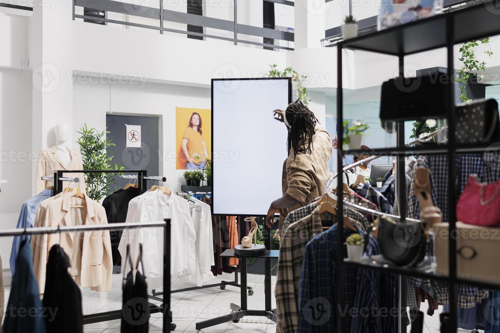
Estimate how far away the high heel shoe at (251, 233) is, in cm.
339.8
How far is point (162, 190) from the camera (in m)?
3.93
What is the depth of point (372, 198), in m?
2.33
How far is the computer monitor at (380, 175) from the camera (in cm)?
555.1
